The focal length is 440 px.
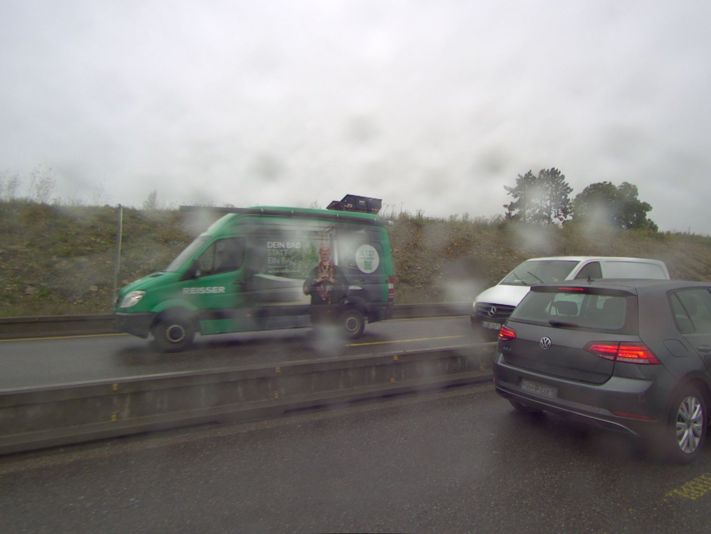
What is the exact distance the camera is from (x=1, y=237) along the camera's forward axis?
17.6m

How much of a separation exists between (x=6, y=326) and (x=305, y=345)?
6515 mm

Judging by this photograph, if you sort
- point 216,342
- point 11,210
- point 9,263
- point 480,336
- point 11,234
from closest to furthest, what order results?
point 480,336 < point 216,342 < point 9,263 < point 11,234 < point 11,210

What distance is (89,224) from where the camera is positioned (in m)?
20.2

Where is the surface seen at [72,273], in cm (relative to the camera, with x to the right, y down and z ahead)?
(-1081, 22, 1695)

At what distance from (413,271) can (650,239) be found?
46.2 metres

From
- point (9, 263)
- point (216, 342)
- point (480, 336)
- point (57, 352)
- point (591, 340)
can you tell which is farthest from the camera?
point (9, 263)

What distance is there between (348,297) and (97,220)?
16346 millimetres

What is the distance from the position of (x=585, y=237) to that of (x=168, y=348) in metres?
40.7

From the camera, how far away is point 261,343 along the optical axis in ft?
28.5

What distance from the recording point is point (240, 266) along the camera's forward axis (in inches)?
342

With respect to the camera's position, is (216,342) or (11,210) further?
(11,210)

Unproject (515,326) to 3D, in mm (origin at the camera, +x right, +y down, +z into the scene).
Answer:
(1407, 507, 3814)

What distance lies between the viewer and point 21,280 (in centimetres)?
1576

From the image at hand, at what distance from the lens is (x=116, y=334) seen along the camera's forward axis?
10333mm

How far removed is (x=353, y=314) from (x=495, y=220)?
30.5m

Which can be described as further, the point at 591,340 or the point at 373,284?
the point at 373,284

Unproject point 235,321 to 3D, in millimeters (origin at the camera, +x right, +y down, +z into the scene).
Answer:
(-2335, 1020, 8562)

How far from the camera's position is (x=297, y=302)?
9.19 m

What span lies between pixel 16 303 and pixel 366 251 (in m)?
12.2

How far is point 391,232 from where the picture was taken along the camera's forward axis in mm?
10448

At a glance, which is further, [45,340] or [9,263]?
[9,263]

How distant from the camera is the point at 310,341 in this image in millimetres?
9174
